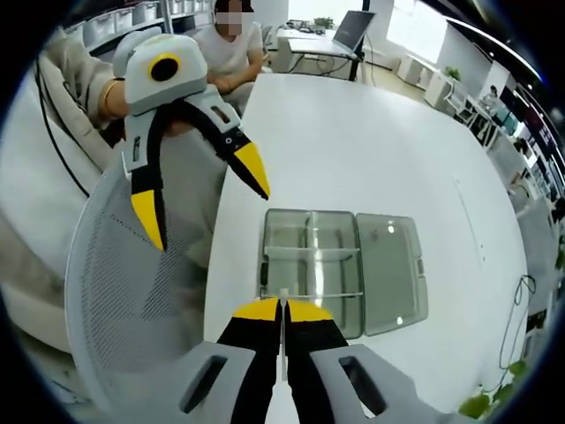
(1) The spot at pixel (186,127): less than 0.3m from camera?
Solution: yes
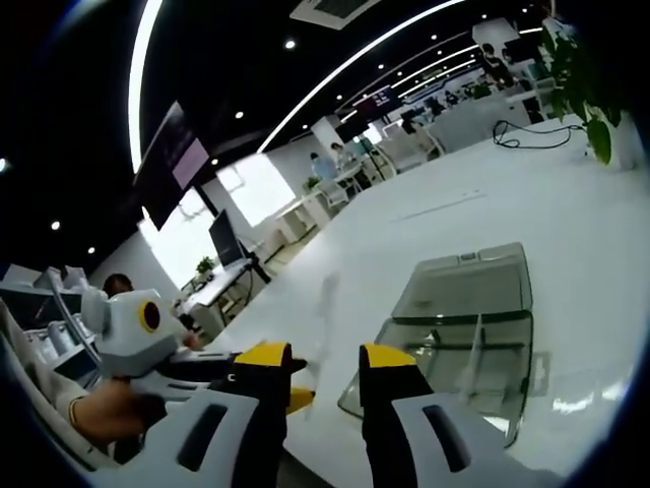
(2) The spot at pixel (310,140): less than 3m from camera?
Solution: no
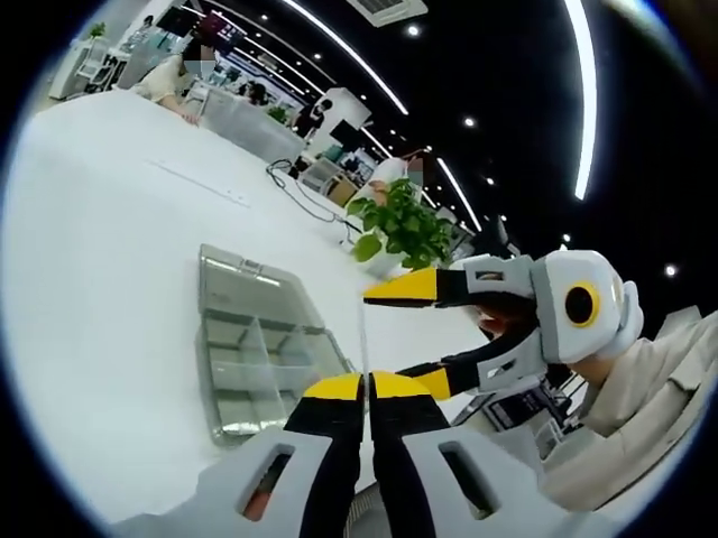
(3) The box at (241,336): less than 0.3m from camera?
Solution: yes
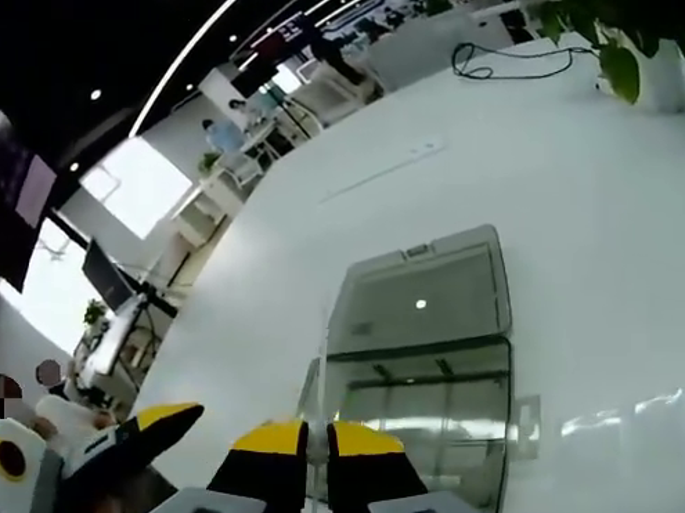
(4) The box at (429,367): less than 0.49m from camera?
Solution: yes
